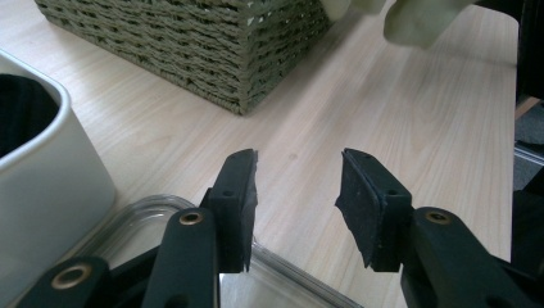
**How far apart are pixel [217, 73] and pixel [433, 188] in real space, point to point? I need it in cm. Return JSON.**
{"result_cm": 17.8}

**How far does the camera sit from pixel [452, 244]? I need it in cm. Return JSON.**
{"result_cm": 6.1}

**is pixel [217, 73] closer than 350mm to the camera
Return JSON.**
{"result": true}

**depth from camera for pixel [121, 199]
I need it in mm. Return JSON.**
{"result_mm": 175}

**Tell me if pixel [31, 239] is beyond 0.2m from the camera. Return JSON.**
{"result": false}

